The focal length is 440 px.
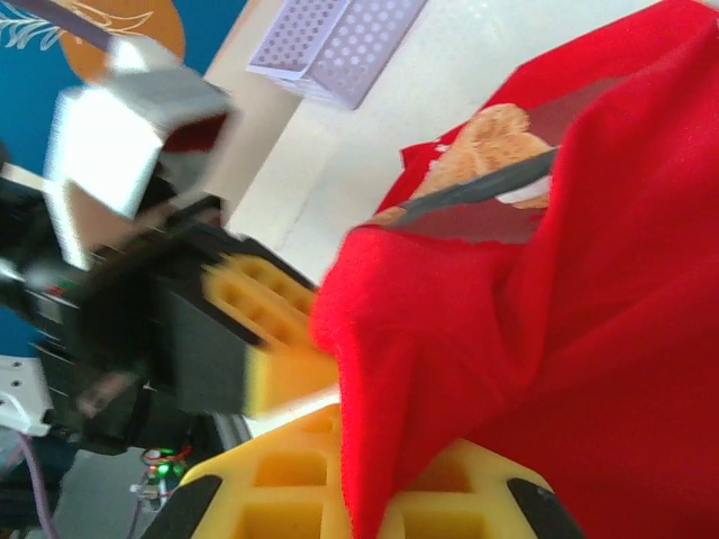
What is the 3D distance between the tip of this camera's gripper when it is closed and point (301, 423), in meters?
0.018

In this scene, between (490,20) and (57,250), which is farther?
(490,20)

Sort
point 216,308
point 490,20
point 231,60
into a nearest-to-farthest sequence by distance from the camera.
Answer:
point 216,308
point 490,20
point 231,60

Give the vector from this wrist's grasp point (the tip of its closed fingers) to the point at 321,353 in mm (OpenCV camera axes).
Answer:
(-14, -3, 68)

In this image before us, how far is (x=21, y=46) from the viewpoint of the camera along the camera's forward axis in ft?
1.804

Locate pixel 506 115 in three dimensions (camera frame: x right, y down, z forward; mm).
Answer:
(99, -103, 292)

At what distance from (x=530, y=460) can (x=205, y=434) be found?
421 mm

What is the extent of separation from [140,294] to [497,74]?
0.345 meters

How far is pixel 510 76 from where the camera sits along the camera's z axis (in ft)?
0.994

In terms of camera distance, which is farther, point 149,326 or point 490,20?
point 490,20

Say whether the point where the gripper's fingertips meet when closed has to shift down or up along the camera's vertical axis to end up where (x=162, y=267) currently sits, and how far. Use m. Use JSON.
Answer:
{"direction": "up", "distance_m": 0.034}

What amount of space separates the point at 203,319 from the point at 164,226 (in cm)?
5.5

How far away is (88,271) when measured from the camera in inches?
5.64

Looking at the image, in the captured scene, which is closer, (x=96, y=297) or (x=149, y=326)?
(x=96, y=297)

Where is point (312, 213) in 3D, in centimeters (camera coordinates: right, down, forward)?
(-5.1, -6.5, 51.3)

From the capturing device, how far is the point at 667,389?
0.460ft

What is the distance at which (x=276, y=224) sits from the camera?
22.38 inches

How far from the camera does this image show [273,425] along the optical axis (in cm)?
40.6

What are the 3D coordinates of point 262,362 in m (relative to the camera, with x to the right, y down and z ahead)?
(-0.032, 0.032, 0.150)

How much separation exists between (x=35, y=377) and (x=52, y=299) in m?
0.336

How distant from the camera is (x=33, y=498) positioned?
2.321 ft

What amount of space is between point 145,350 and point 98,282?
0.043 metres

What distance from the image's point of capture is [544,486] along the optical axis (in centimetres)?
6.2

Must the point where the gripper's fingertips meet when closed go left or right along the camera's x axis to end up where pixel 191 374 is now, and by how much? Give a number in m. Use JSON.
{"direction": "left", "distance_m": 0.064}

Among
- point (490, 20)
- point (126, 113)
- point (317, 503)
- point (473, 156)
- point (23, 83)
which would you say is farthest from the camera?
point (23, 83)

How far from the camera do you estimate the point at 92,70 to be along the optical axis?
590 millimetres

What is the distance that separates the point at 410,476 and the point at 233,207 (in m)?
0.727
